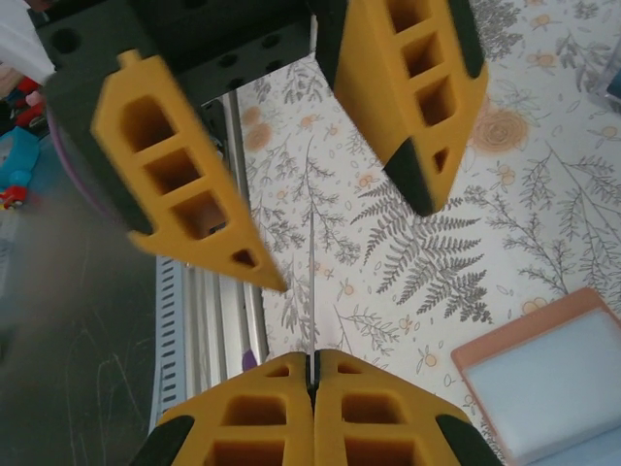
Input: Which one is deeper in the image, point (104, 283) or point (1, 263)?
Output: point (1, 263)
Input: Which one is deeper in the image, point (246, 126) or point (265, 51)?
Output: point (246, 126)
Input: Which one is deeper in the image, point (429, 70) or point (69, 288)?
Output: point (69, 288)
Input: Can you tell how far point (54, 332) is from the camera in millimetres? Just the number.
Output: 507
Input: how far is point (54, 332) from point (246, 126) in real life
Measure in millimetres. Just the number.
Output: 375
